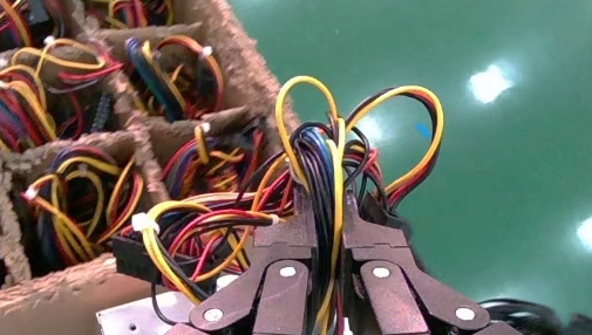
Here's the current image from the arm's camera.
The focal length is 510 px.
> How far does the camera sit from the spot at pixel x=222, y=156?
31.8 cm.
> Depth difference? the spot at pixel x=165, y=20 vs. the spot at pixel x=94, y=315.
Roughly 13.5 cm farther from the camera.
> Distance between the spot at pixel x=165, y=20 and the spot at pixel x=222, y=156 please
18.4 cm
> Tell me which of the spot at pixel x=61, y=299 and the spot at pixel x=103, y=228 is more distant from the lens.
The spot at pixel x=103, y=228, it's more distant.
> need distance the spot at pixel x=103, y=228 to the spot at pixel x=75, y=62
Somewhere around 12.2 cm.
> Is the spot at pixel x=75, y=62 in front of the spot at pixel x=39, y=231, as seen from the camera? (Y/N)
N
